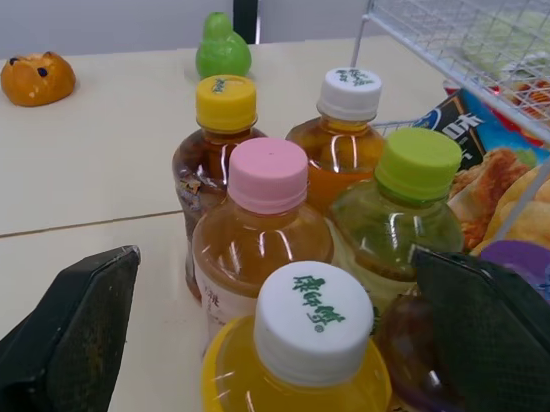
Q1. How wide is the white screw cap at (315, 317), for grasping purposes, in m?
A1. 0.028

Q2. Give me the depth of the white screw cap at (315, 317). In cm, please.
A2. 9.8

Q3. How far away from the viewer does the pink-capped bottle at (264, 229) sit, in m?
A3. 0.160

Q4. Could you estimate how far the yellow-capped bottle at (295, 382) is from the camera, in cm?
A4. 10.0

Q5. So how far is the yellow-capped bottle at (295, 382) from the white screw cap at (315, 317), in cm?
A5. 1.8

